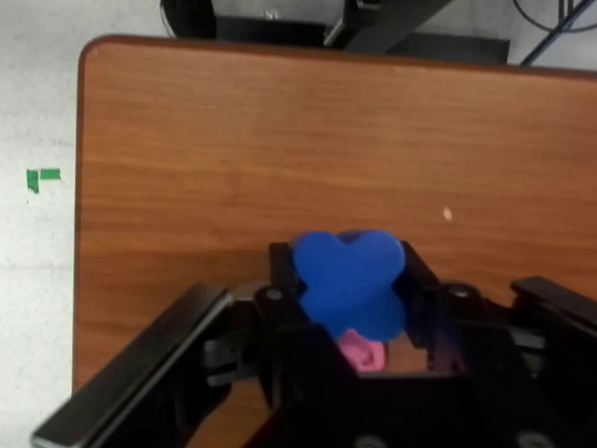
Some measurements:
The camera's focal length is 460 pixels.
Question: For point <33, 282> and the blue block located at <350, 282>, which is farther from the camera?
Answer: point <33, 282>

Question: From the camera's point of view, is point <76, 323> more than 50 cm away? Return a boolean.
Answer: false

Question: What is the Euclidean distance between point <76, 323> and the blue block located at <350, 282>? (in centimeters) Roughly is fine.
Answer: ~17 cm

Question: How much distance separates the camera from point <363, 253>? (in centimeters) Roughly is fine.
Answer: ~16 cm

